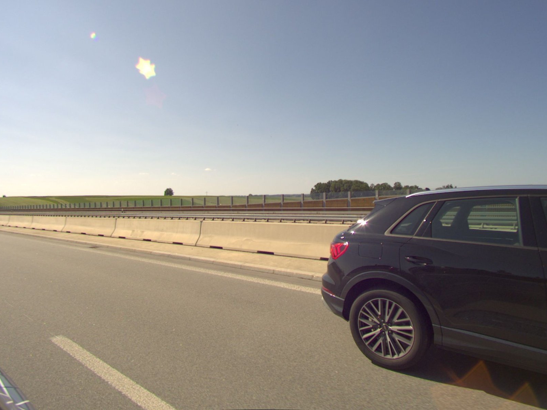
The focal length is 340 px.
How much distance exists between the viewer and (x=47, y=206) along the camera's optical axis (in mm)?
64704

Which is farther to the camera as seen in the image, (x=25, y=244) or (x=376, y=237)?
(x=25, y=244)

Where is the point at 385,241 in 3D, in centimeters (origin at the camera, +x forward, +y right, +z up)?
(384, 125, -39)

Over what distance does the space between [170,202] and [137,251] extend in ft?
90.6

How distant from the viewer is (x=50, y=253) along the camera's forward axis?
453 inches

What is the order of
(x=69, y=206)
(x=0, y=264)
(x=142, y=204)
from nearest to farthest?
(x=0, y=264)
(x=142, y=204)
(x=69, y=206)

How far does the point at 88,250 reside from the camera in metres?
12.2

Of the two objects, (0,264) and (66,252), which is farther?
(66,252)

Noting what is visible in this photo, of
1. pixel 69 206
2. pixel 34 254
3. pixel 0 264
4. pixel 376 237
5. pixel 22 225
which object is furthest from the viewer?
pixel 69 206

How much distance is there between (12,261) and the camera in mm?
9782

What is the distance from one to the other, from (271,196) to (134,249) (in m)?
8.34

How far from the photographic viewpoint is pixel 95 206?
5071 centimetres

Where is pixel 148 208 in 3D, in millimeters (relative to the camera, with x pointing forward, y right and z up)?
(40955, -15152, -389)

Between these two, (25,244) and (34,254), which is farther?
(25,244)

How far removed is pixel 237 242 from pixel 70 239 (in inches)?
400

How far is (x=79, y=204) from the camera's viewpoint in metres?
54.5

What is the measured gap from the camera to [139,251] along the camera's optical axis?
1105cm

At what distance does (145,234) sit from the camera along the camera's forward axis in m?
13.2

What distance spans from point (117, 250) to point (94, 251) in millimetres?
763

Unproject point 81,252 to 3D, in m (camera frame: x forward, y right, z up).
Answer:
(11.58, -6.61, -1.59)

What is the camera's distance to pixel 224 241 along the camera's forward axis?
401 inches

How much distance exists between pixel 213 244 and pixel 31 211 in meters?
76.9

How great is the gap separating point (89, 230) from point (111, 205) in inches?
1307
